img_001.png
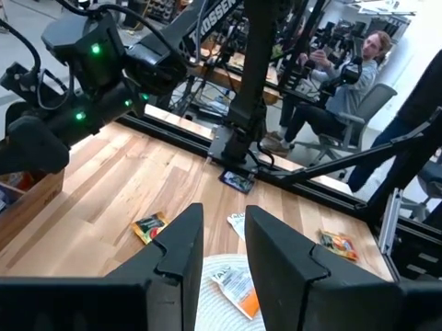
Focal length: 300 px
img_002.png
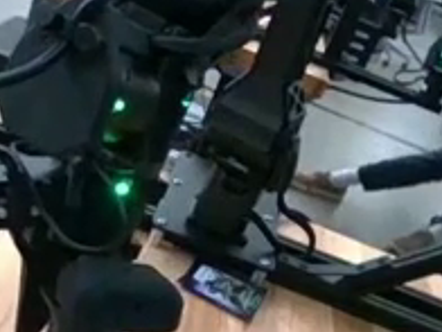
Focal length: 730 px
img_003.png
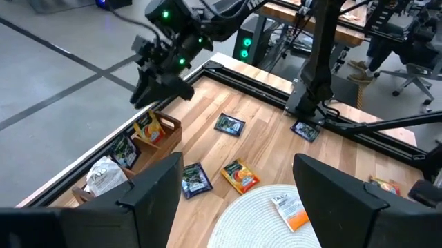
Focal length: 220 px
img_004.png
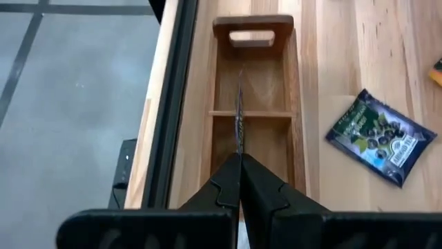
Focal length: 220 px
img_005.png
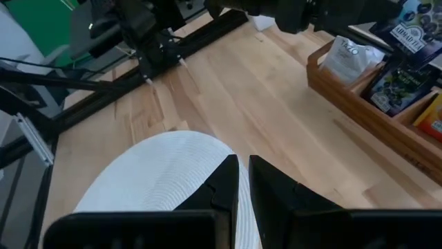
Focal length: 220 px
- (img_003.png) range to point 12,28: 91.1 inches.
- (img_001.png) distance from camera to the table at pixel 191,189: 23.4 inches.
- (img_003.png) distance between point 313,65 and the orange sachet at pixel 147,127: 18.0 inches.
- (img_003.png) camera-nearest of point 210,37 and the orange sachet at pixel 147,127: Point 210,37.
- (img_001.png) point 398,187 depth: 27.2 inches.
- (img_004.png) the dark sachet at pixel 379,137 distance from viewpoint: 8.1 inches.
